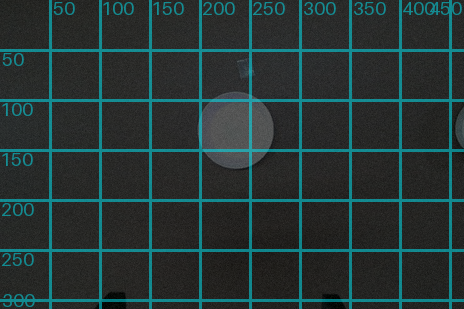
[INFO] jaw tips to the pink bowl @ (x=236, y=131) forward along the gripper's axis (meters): 0.398
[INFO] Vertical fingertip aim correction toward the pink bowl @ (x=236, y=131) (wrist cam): up
